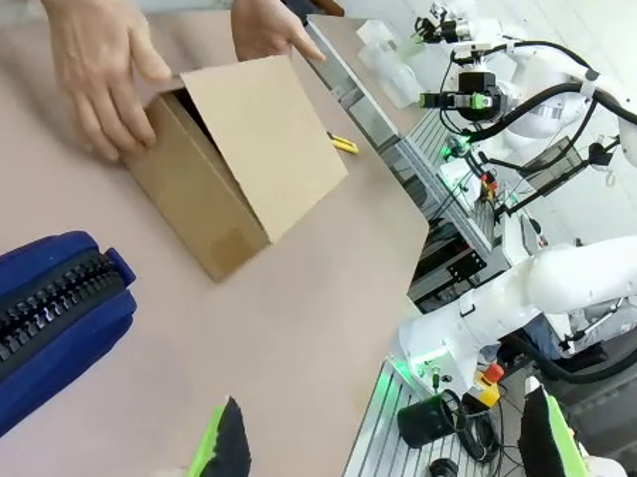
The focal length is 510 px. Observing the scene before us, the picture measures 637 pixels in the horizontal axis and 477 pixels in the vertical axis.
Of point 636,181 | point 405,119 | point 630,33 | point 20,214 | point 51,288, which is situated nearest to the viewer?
point 51,288

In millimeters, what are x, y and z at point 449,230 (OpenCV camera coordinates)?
(568, -39, 2182)

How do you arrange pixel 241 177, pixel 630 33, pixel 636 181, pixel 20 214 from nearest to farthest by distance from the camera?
pixel 20 214
pixel 241 177
pixel 630 33
pixel 636 181

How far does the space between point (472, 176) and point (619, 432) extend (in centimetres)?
226.0

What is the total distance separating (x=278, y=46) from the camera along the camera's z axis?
0.630m

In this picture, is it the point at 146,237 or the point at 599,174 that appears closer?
the point at 146,237

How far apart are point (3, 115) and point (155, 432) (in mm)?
316

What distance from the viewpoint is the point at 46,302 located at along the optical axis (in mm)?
314

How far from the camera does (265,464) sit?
44.1 centimetres

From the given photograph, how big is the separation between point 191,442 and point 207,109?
0.293 metres

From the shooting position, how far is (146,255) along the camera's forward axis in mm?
473

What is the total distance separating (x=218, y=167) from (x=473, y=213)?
64.93 inches

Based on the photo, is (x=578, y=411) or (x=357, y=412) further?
(x=578, y=411)

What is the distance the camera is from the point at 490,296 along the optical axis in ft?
3.040

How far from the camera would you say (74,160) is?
456 mm

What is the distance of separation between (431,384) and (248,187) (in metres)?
0.665

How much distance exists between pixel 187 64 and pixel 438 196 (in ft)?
4.134

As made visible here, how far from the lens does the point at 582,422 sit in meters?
3.114

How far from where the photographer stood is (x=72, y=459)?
1.029 feet

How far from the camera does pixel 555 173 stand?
8.433 ft

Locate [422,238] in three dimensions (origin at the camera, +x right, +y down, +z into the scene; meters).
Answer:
(0.209, -0.001, 1.019)

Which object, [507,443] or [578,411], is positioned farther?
[578,411]

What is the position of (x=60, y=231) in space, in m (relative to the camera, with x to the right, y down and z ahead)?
(-0.224, -0.007, 0.406)
